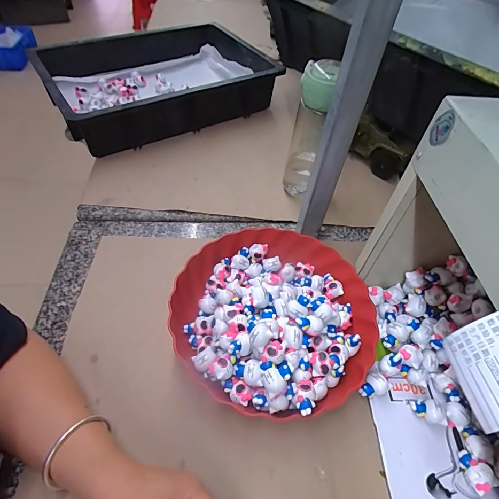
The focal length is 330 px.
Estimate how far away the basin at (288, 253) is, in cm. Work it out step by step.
Opposite edges: (167, 326), (377, 326)
Actual span: about 26.0 cm
Span in the image = 377 - 167 = 210 px
Distance = focal length * actual span / span in the image = 330 * 26.0 / 210 = 40.9 cm
